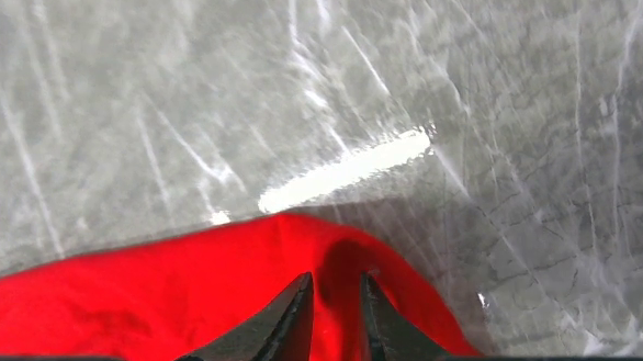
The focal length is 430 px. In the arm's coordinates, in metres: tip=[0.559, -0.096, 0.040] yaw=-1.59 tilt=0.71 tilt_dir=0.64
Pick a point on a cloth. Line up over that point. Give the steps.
Cloth: pixel (145, 304)
Where the gripper would land: (363, 260)
Error right in the image: about -0.130 m
Error up in the image: about -0.050 m
Image right, in the arm's axes = (cos(yaw), sin(yaw)) = (cos(-1.59), sin(-1.59)) = (-0.019, -1.000)
Image up, in the arm's axes = (-sin(yaw), cos(yaw)) = (1.000, -0.019)
Move = error right * image right + error up * image up = -0.130 * (-0.019, -1.000) + (-0.050) * (1.000, -0.019) = (-0.048, 0.131) m
New position = tip + move = (0.559, -0.096) + (-0.048, 0.131) = (0.511, 0.035) m
Length of the move = sqrt((-0.048)^2 + 0.131^2) = 0.140 m
Already lined up (within 0.02 m)? 0.140 >= 0.02, so no
